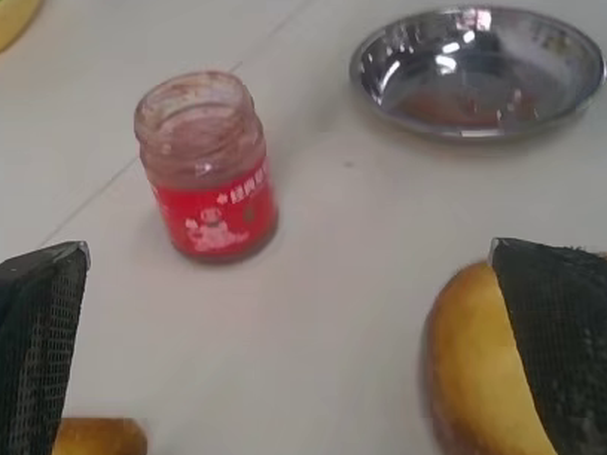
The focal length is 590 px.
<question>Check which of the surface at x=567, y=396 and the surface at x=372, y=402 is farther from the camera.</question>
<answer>Checking the surface at x=567, y=396 against the surface at x=372, y=402, the farther from the camera turns out to be the surface at x=372, y=402.</answer>
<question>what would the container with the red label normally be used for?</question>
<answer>It's normally used for storing food such as jam or another spread.</answer>
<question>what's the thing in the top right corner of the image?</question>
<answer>It's a shiny, shallow metal dish.</answer>
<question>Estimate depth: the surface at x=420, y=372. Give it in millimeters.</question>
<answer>In this image, the depth of the surface at x=420, y=372 is roughly 245 mm.</answer>
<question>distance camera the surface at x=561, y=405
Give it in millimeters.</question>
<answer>The surface at x=561, y=405 is at a depth of 86 mm.</answer>
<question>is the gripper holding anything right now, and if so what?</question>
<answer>Nothing visible between the fingers</answer>
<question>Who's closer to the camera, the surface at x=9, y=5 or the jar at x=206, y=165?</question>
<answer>From the camera's viewpoint, the closer of the surface at x=9, y=5 and the jar at x=206, y=165 is the jar at x=206, y=165.</answer>
